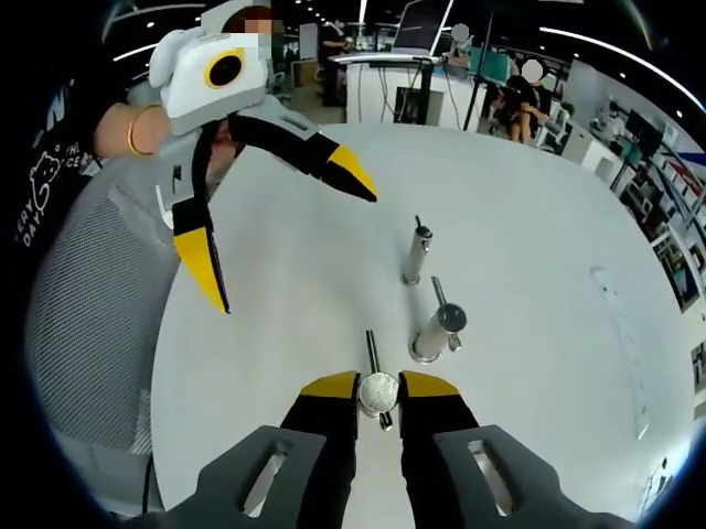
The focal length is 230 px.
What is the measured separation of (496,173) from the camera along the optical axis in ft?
1.183

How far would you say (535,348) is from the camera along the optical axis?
0.175 metres

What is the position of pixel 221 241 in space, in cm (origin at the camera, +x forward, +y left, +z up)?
(24.0, 17.5, 3.3)

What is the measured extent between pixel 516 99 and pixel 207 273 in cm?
248.9

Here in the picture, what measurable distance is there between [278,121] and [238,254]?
150mm

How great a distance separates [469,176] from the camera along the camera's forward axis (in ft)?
1.115

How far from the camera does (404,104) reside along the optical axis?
192.8 cm

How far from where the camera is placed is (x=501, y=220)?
0.914ft

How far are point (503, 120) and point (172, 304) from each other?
2.412m

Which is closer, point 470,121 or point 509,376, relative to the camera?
point 509,376

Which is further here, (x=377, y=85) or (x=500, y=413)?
(x=377, y=85)

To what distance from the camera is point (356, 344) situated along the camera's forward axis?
0.181m

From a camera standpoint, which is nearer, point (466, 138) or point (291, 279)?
point (291, 279)

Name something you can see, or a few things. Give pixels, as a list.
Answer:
- cotter pin (372,351)

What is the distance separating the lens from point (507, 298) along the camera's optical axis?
209mm

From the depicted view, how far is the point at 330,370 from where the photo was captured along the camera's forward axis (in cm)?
16.7

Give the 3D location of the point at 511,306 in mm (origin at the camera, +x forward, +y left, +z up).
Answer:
(203, -145, -38)

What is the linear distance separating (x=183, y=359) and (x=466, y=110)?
2209 millimetres
